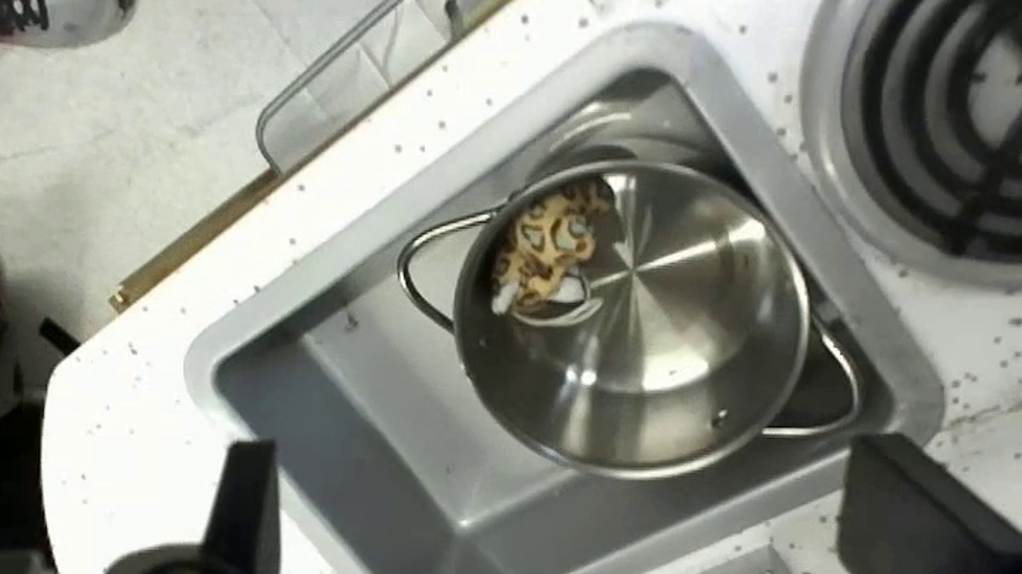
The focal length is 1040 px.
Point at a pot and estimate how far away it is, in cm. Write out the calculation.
Position in the image: (687, 392)
Endpoints: (455, 309), (809, 328)
Size in pixels = √((809 − 455)² + (328 − 309)²) = 355 px
True size ≈ 13.3 cm
Depth = focal length × true size ÷ size in pixels = 1040 × 13.3 ÷ 355 = 39.0 cm
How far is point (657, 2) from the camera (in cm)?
33.9
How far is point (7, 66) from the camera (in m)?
1.04
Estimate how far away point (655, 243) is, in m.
0.40
